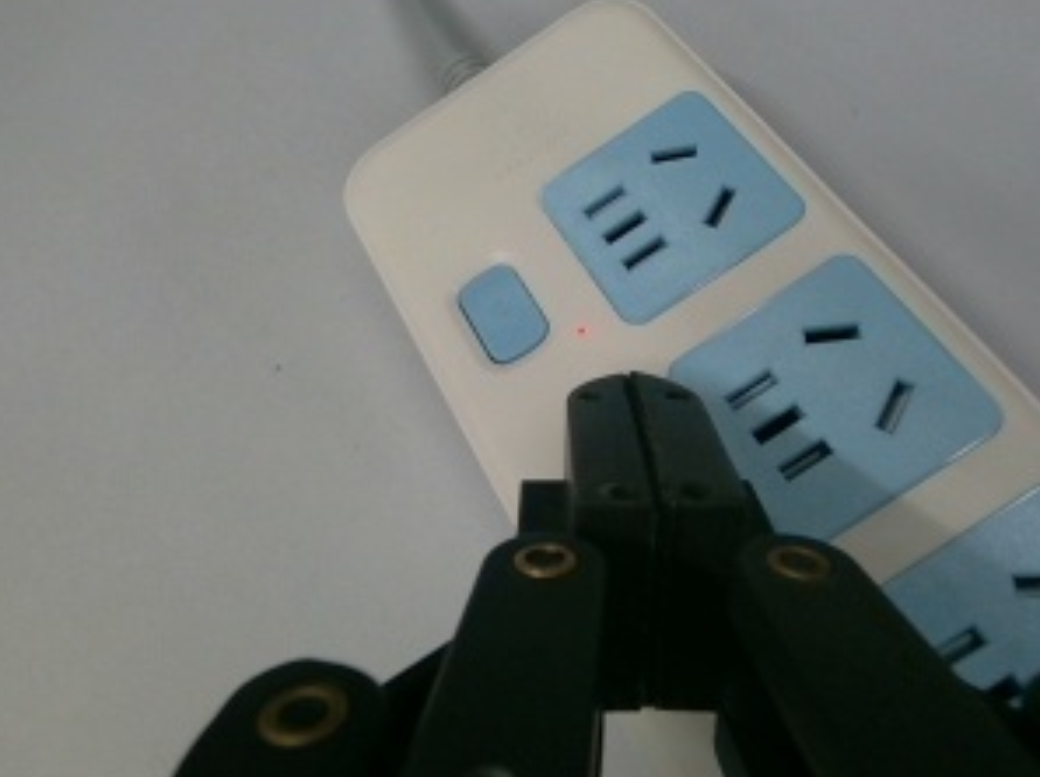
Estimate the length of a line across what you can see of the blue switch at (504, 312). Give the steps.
Real size ~ 1.1 cm
Endpoints: (475, 331), (531, 296)
Apparent size = sqrt((531 - 475)**2 + (331 - 296)**2) = 66 px
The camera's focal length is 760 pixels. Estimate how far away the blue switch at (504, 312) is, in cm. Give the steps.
Depth = focal length * real size / apparent size = 760 * 1.1 / 66 = 12.7 cm
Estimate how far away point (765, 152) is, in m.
0.125
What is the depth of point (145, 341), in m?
0.188
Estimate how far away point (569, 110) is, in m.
0.139
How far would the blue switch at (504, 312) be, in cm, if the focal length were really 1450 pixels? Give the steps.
Depth = focal length * real size / apparent size = 1450 * 1.1 / 66 = 24.2 cm
